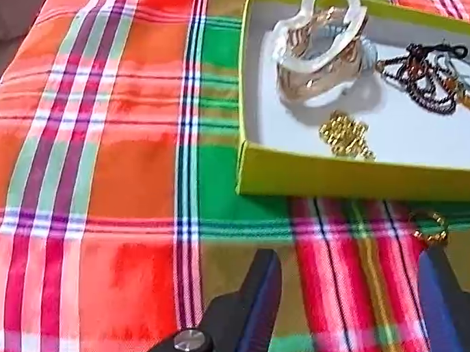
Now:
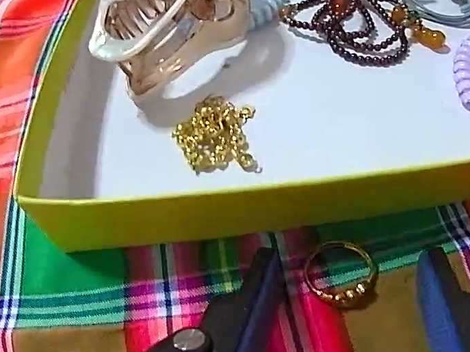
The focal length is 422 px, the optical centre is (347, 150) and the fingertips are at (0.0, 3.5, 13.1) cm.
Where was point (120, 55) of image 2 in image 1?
[299, 69]
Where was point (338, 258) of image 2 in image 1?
[423, 219]
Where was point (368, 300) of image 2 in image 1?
[443, 244]
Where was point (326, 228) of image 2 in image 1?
[415, 204]
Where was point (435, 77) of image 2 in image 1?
out of view
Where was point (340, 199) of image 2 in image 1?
[426, 185]
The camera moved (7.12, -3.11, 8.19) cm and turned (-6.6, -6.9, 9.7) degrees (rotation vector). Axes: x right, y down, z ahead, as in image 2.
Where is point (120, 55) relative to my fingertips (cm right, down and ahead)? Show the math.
In image 1: (299, 69)
Lens distortion: too large to triangulate
Depth ≈ 12.7 cm
Right of the camera ≈ -7.8 cm
Down from the camera ≈ -3.3 cm
Offset = (right, down, depth) - fingertips = (-7.8, -3.3, 12.7) - (0.0, 3.5, 13.1) = (-7.8, -6.8, -0.4) cm
Is that point where the fingertips would close? no
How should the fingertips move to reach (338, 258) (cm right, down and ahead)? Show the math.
In image 1: (423, 219)
Lens distortion: small
Corrected for the turn = (423, 219) rotated by (6.6, 6.9, -9.7) degrees = (482, 153)
Disparity in x = 482 - 338 = 144 px
Pixels from centre = 482 - 347 = 135 px
Depth = (focal length × move right - pixels from centre × move ahead) / disparity = (422 × 7.12 - 135 × 8.19) / 144 = (3004.64 - 1105.65) / 144 = 1898.99 / 144 = 13.2 cm
Right of the camera = (x - centre x) × depth / focal length = (338 - 347) × 13.2 / 422 = -0.3 cm
Down from the camera = (y - centre y) × depth / focal length = (258 - 150) × 13.2 / 422 = 3.4 cm
Offset = (right, down, depth) - fingertips = (-0.3, 3.4, 13.2) - (0.0, 3.5, 13.1) = (-0.3, -0.1, 0.1) cm
Is that point where the fingertips would close? yes
